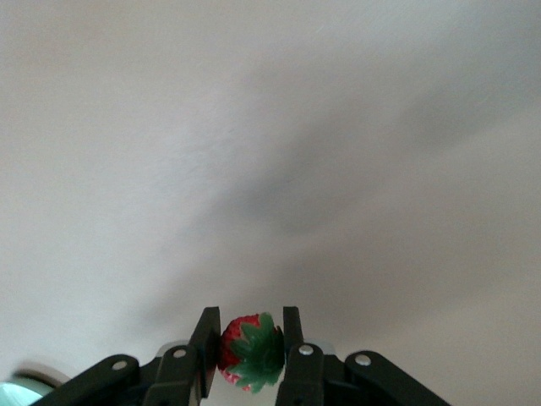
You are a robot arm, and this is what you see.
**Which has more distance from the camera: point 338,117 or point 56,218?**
Point 56,218.

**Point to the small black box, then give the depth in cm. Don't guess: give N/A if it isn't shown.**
N/A

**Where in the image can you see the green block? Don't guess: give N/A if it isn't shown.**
N/A

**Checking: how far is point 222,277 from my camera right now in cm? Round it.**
36cm.

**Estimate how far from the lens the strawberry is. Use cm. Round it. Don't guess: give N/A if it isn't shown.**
14cm.

